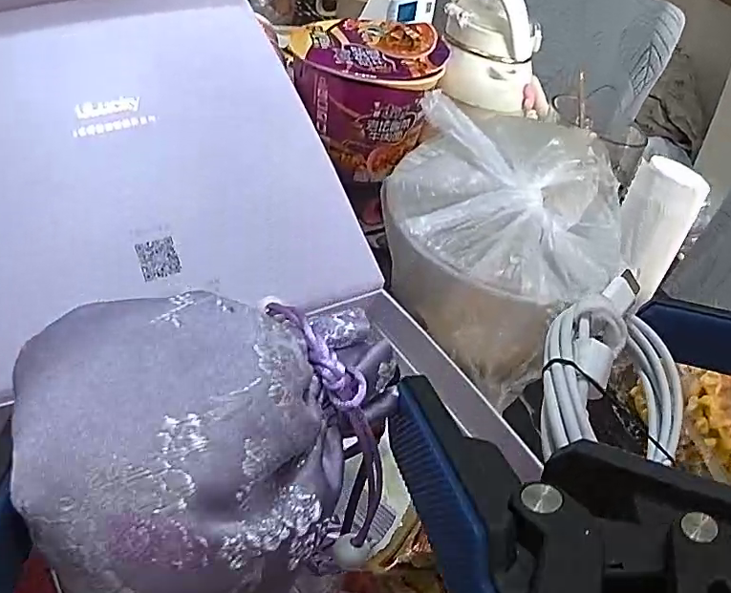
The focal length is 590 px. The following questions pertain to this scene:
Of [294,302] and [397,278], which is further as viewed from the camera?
[397,278]

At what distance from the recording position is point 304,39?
45.3 cm

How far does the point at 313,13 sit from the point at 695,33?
5.783ft

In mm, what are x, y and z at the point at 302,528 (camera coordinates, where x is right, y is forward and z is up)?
(-8, 85, -36)

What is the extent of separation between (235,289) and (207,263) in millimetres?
18

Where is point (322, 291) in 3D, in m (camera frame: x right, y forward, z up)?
(-0.022, 0.295, 0.002)

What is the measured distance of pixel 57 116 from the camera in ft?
0.84

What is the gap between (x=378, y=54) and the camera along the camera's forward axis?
44.6 cm

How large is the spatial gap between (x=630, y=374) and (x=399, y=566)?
0.23 metres

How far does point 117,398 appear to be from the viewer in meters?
0.08

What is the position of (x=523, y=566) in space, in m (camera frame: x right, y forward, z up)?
(0.024, 0.077, -0.039)

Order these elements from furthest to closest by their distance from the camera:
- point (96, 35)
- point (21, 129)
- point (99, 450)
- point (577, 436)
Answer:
point (96, 35) → point (21, 129) → point (577, 436) → point (99, 450)

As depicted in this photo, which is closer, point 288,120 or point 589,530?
point 589,530

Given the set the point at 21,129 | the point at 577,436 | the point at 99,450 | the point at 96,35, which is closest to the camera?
the point at 99,450

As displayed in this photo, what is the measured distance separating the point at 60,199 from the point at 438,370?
20.2cm

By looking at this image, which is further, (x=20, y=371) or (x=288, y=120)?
(x=288, y=120)

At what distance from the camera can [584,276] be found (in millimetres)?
303

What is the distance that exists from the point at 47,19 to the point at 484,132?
0.28 meters

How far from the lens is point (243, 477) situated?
0.266 feet

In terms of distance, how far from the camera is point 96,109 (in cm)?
26.9

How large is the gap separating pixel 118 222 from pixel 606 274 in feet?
0.85

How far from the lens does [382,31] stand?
0.49 meters

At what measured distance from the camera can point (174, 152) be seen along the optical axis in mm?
281
